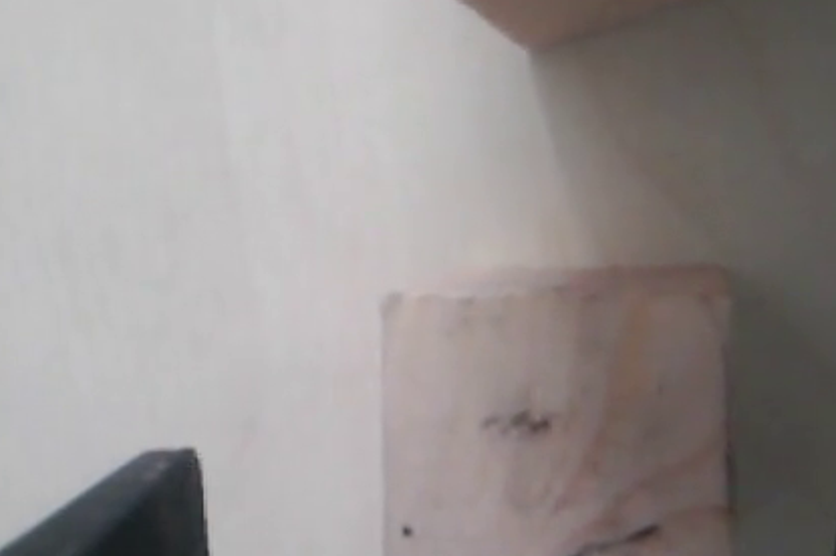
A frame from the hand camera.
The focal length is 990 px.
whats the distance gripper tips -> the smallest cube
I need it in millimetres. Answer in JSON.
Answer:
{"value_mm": 11}
